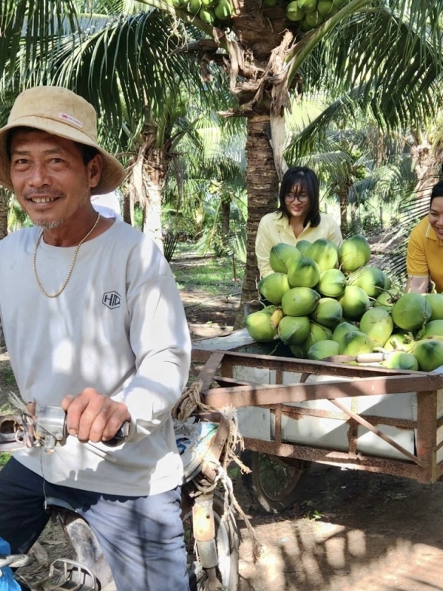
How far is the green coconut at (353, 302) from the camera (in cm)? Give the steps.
Endpoints: (355, 285), (355, 320)
True size ≈ 17.4 cm
Apparent size = 320 - 285 = 35 px
Focal length ≈ 750 px
Depth = focal length × true size / apparent size = 750 × 17.4 / 35 = 372.9 cm
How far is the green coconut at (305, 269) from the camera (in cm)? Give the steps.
Endpoints: (287, 272), (320, 272)
True size ≈ 16.4 cm
Apparent size = 320 - 287 = 33 px
Depth = focal length × true size / apparent size = 750 × 16.4 / 33 = 372.7 cm
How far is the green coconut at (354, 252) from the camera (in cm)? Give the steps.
Endpoints: (354, 235), (354, 271)
True size ≈ 18.8 cm
Apparent size = 271 - 235 = 36 px
Depth = focal length × true size / apparent size = 750 × 18.8 / 36 = 391.7 cm
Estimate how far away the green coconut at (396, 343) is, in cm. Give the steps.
Endpoints: (386, 342), (414, 342)
True size ≈ 13.1 cm
Apparent size = 414 - 386 = 28 px
Depth = focal length × true size / apparent size = 750 × 13.1 / 28 = 350.9 cm
